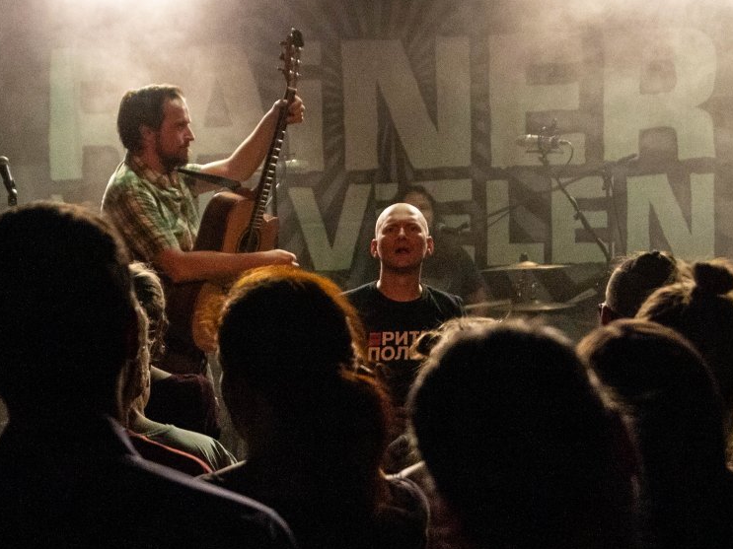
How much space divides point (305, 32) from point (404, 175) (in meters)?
1.32

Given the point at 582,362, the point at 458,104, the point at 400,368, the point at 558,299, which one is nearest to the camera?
the point at 582,362

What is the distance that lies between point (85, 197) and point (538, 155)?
3.46 metres

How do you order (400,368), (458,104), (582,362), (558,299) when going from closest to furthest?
(582,362) < (400,368) < (558,299) < (458,104)

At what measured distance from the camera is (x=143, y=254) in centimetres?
473

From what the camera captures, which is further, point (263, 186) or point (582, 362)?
point (263, 186)

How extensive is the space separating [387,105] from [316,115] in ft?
1.80

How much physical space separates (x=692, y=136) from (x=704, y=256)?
901mm

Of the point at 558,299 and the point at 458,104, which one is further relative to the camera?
the point at 458,104

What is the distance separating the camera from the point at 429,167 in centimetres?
876

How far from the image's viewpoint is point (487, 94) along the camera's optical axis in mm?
8695

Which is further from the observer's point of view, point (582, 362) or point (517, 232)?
point (517, 232)

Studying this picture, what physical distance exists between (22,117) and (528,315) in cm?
440

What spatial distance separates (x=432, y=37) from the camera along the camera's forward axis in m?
8.73

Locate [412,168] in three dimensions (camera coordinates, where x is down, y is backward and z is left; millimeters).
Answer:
(-811, -8778, -355)

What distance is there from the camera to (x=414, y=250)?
4.77m

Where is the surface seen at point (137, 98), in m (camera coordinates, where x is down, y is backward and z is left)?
(-0.75, -4.89, 0.97)

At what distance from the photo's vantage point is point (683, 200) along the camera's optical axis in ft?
27.9

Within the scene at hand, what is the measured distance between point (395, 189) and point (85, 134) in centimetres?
242

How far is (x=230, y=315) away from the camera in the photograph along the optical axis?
1814mm

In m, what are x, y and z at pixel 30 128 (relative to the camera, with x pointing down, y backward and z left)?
(-1.11, -8.83, 2.57)

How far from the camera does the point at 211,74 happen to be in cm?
881

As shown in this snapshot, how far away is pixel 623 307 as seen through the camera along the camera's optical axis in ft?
10.4
